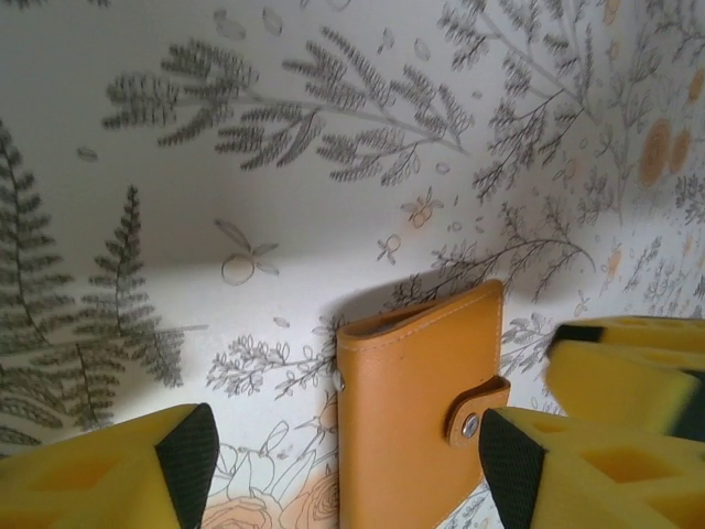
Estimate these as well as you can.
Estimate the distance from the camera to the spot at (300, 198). Approximately 113 mm.
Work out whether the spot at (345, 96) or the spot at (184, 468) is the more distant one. The spot at (345, 96).
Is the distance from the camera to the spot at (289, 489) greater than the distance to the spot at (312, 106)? Yes.
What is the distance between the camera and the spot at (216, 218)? Approximately 101 mm.
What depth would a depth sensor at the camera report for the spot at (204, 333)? Approximately 107 mm.
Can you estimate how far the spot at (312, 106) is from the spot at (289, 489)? Approximately 119 mm.
